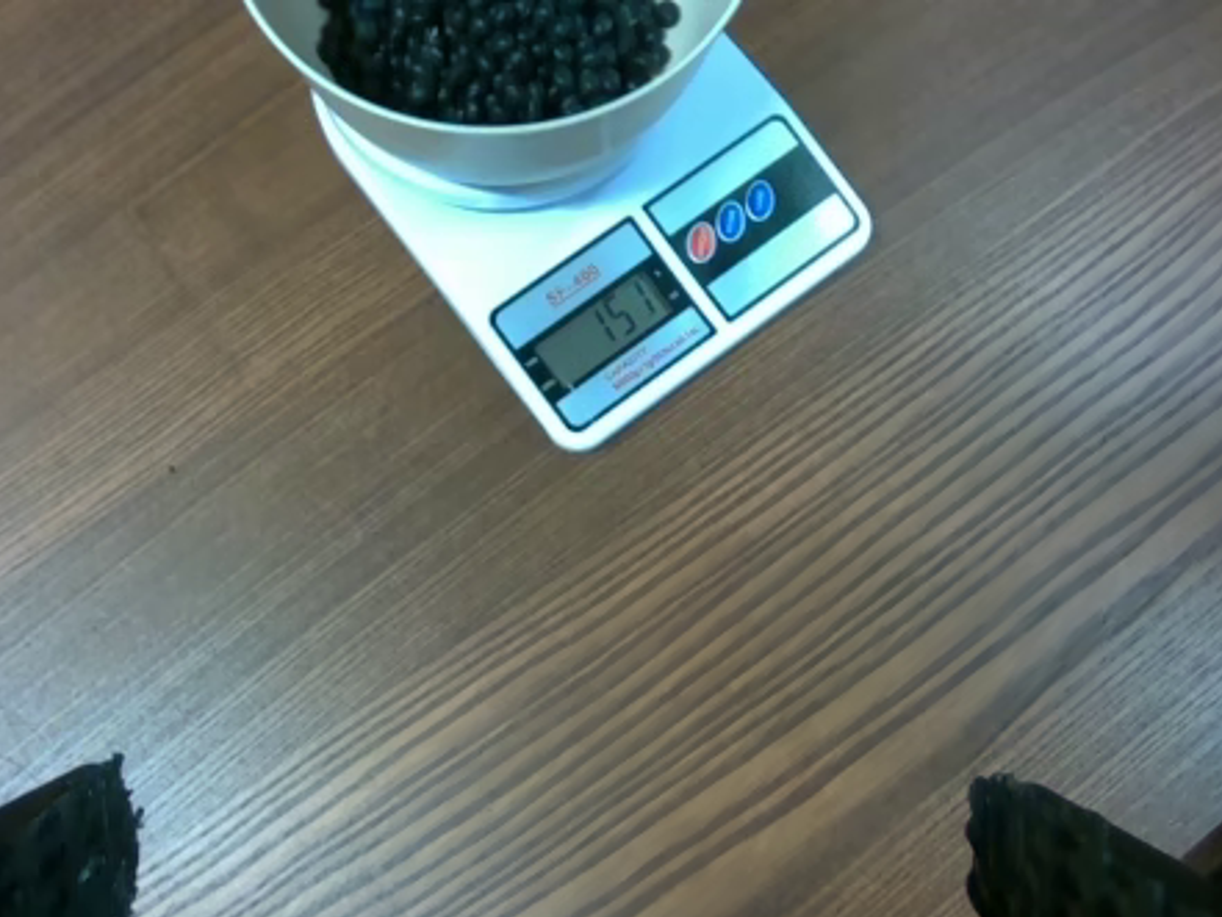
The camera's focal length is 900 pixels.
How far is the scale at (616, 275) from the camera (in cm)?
35.2
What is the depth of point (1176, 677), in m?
0.334
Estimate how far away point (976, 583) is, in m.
0.339
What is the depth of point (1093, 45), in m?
0.376
